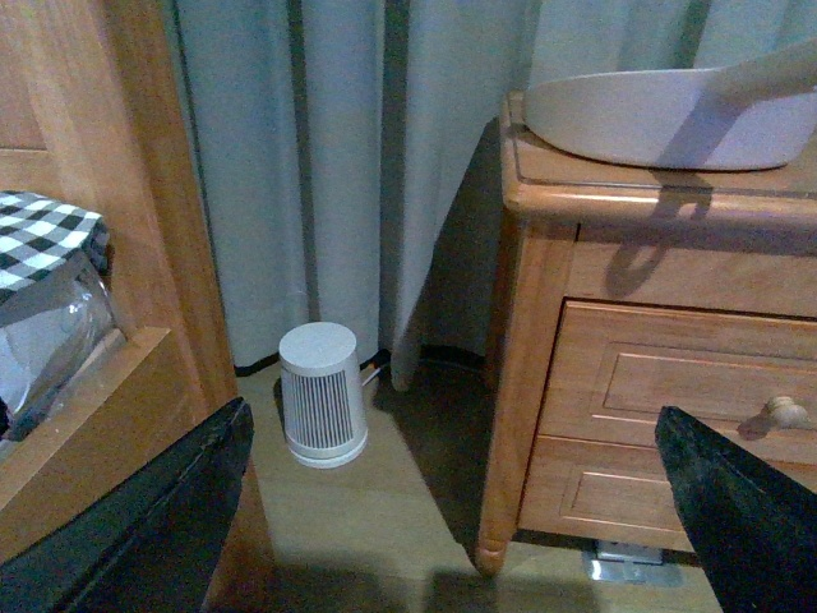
The real-world distance between the small round wooden drawer knob @ (787, 413) and the short white ribbed cylinder @ (323, 388) is approximately fifty-three centimetres.
The overall length of the short white ribbed cylinder works out to twenty-three centimetres.
Given the small round wooden drawer knob and the short white ribbed cylinder, the farther one from the lens is the short white ribbed cylinder.
A gripper closing on the short white ribbed cylinder needs an opening of about twelve centimetres.
